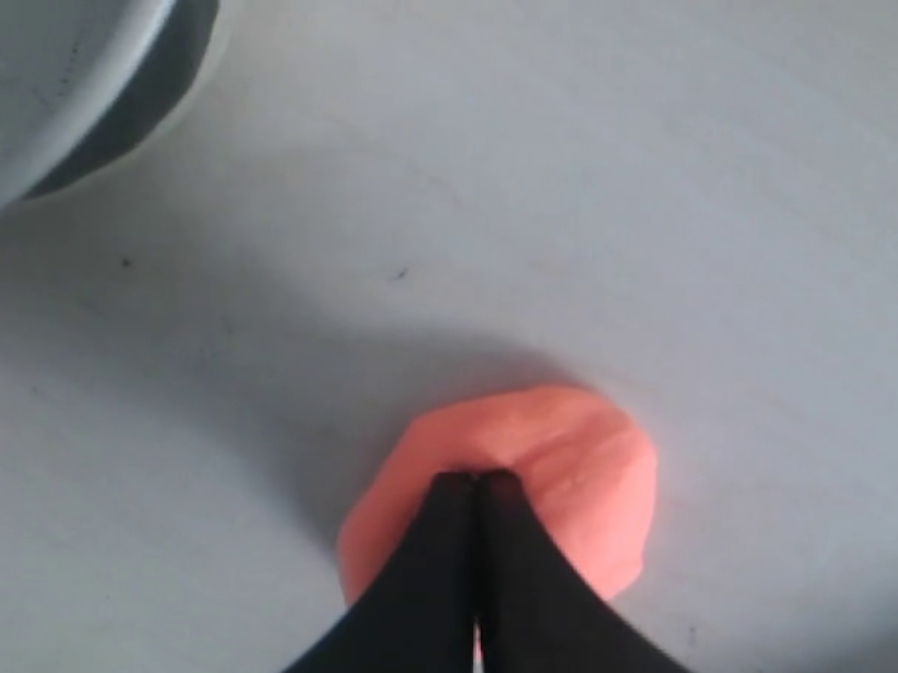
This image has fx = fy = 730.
Input: How far sideways must you move the gripper to be aligned with the clay seen at (583, 459)? Use mm. Answer in JSON. Count right as positive.
Output: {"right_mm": 16}
Input: For alignment with the clay seen at (583, 459), how much vertical motion in the tool frame does the gripper need? Use mm. Answer in JSON. Positive means down.
Output: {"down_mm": -14}
Input: Work out how far the clay seen at (583, 459) is from the camera's viewpoint. Use mm. Answer in JSON.
Output: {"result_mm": 115}
